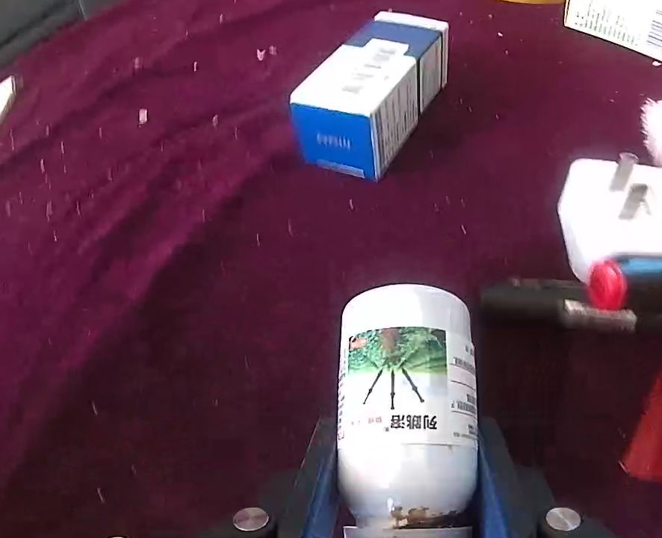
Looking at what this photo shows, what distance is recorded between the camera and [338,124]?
156 mm

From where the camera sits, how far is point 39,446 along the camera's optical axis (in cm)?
13.5

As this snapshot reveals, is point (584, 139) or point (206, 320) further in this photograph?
point (584, 139)

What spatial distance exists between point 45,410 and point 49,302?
49 millimetres

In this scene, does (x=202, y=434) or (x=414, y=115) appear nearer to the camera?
(x=202, y=434)

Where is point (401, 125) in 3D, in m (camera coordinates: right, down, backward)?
(0.026, -0.056, -0.171)

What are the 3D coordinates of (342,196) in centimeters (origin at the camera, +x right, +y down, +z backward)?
(0.4, -2.7, -17.0)

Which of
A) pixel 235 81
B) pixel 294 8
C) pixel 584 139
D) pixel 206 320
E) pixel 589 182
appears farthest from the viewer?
pixel 294 8

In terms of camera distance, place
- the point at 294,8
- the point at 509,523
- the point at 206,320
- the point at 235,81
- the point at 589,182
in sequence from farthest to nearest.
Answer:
the point at 294,8 > the point at 235,81 > the point at 206,320 > the point at 589,182 > the point at 509,523

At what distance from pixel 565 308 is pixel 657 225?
4.1 centimetres

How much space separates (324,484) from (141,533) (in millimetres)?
70

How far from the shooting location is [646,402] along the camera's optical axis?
107mm

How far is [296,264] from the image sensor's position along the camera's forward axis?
0.511ft

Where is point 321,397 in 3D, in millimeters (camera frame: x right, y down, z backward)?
(-3, 37, -128)

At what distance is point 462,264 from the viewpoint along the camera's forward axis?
0.475ft

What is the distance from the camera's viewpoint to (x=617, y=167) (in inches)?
4.91

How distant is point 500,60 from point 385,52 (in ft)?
0.271

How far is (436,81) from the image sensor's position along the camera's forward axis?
0.187m

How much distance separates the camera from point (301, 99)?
15.7 cm

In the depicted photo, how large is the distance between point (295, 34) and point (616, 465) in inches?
10.62

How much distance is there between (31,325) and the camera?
0.546 feet

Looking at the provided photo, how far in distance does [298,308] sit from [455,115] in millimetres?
110

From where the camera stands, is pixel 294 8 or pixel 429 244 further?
pixel 294 8
